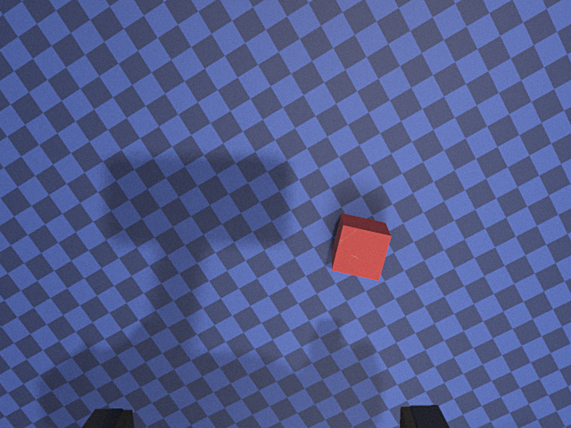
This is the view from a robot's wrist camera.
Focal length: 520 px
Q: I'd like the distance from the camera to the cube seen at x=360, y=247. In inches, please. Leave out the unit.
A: 9.2
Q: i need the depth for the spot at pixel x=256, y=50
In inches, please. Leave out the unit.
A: 9.3
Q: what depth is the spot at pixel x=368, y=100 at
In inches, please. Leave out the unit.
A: 9.4
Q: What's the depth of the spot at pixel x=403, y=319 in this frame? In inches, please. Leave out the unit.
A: 10.4
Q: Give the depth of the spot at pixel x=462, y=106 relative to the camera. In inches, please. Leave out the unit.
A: 9.3
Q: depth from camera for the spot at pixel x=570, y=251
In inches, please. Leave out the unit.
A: 9.8
